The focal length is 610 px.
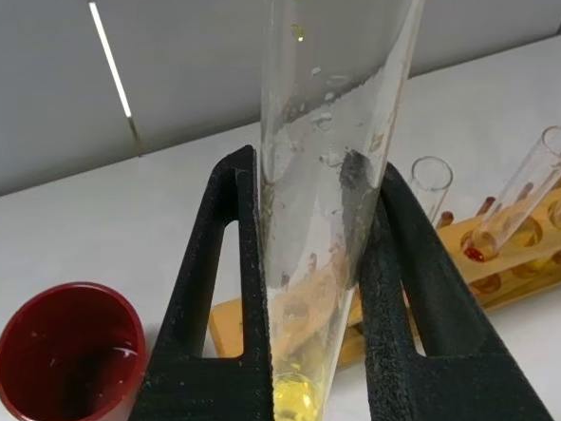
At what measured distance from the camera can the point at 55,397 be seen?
1.259ft

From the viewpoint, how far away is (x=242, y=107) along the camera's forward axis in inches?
20.56

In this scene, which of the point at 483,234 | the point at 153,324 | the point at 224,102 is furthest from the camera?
the point at 224,102

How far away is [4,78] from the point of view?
1.352 ft

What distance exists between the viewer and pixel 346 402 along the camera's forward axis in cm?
40.4

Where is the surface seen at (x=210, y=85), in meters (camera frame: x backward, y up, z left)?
(-0.488, 0.101, 0.057)

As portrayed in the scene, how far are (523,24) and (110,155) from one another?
15.06 inches

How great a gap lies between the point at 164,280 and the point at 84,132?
0.450ft

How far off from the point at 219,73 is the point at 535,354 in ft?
1.000

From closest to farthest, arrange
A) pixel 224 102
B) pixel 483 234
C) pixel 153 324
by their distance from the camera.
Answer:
1. pixel 483 234
2. pixel 153 324
3. pixel 224 102

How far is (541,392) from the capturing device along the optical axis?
407 millimetres

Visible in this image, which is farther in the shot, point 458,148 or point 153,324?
point 458,148

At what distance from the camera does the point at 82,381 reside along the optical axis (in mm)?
409

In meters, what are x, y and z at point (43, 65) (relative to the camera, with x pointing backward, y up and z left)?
(-0.414, 0.101, 0.165)

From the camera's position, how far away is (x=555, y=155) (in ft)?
0.910

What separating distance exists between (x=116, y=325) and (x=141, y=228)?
107mm

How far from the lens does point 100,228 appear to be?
1.568 ft

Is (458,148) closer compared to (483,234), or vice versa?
(483,234)

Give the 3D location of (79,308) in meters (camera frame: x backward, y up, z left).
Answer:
(-0.367, -0.059, 0.122)

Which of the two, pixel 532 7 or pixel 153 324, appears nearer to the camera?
pixel 153 324

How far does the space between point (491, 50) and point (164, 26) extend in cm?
31.1

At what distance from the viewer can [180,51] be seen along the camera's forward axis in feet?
1.466

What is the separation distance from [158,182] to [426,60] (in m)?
0.261
